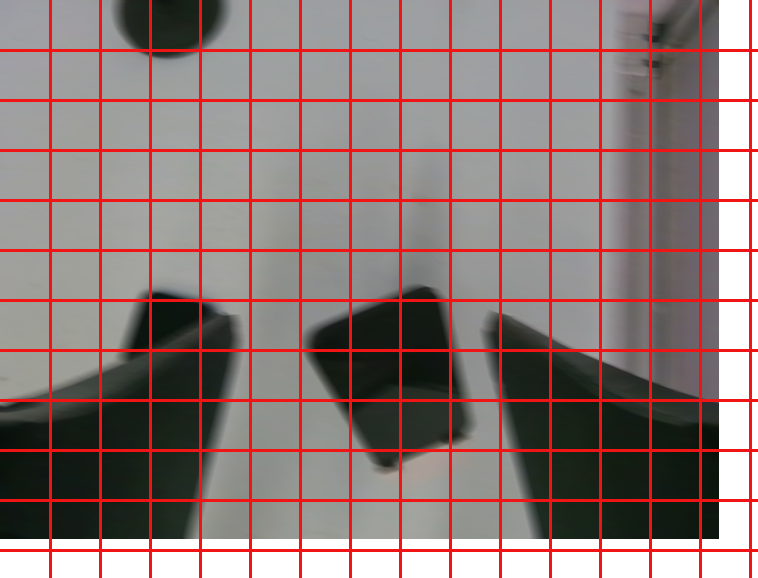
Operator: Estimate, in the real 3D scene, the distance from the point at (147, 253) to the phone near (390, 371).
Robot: approximately 281 millimetres
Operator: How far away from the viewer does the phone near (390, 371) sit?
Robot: approximately 241 millimetres
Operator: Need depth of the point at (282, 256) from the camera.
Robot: approximately 395 millimetres
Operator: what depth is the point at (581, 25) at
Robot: approximately 427 millimetres
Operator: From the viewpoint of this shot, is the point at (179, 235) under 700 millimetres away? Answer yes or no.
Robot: yes
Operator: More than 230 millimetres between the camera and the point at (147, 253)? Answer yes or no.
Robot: yes
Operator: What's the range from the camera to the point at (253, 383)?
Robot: approximately 371 millimetres
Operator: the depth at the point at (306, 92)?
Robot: approximately 431 millimetres
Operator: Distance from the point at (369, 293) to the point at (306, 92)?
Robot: approximately 211 millimetres
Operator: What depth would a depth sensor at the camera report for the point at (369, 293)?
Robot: approximately 381 millimetres
